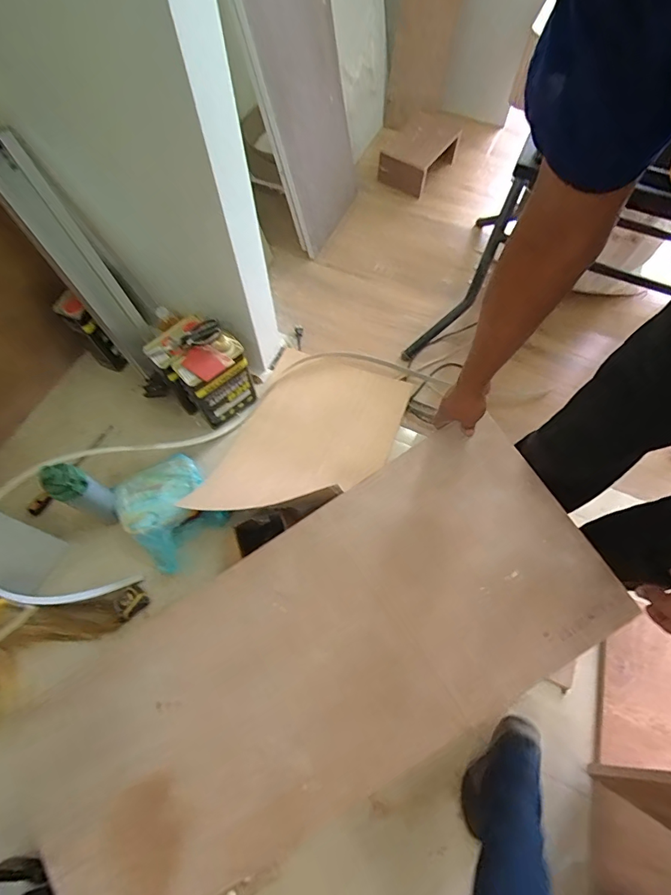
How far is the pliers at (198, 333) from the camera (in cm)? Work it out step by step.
Opposite edges: (180, 346), (218, 322)
True size across the line of sight ≈ 11.3 cm
Size in the image = sqrt((218 - 180)^2 + (346 - 322)^2) = 45 px
Focal length ≈ 430 px
Distance from the camera = focal length * true size / size in the image = 430 * 11.3 / 45 = 108.0 cm
